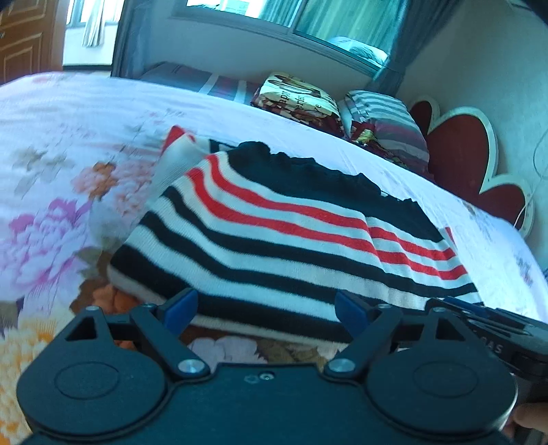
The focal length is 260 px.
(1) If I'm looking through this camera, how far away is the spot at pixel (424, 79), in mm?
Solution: 1521 mm.
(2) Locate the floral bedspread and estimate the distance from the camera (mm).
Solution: (51, 219), 178 mm
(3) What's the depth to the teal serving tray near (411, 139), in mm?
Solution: Not visible.
